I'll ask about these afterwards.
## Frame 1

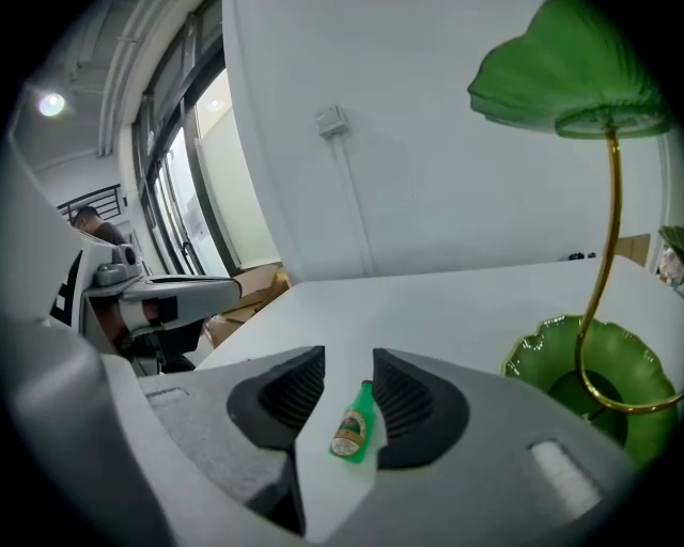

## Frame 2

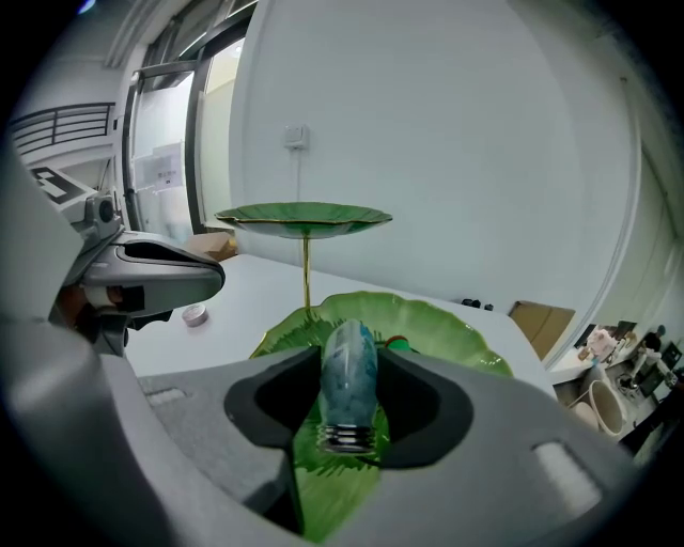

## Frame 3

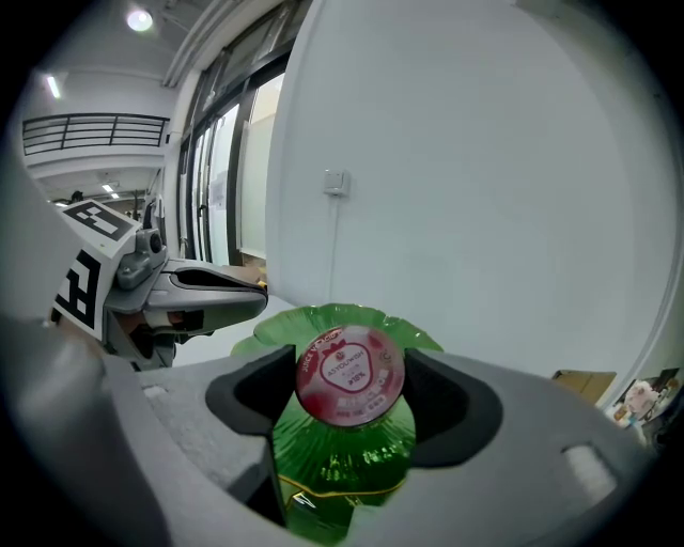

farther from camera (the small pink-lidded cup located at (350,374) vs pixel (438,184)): pixel (438,184)
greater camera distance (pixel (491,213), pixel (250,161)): pixel (250,161)
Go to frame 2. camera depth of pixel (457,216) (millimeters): 482
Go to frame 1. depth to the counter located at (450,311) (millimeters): 259
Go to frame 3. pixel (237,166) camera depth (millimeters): 1191
